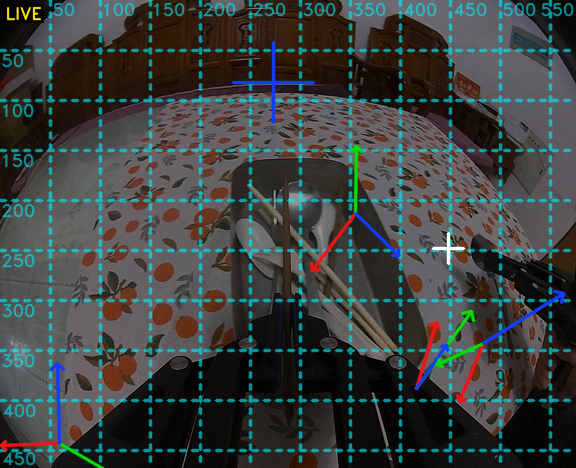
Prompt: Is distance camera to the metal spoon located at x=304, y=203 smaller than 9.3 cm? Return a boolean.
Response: False

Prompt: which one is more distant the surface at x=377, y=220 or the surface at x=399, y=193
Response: The surface at x=399, y=193.

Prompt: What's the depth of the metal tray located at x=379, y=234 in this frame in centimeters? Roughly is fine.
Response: ~18 cm.

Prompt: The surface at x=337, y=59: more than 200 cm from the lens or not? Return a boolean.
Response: False

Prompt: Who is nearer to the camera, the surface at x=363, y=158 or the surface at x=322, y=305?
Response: The surface at x=322, y=305.

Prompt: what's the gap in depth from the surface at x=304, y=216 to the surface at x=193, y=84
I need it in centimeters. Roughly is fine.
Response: ~68 cm.

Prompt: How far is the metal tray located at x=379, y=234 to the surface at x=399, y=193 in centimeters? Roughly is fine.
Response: ~15 cm.

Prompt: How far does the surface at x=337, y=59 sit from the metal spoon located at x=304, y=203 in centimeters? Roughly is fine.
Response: ~123 cm.

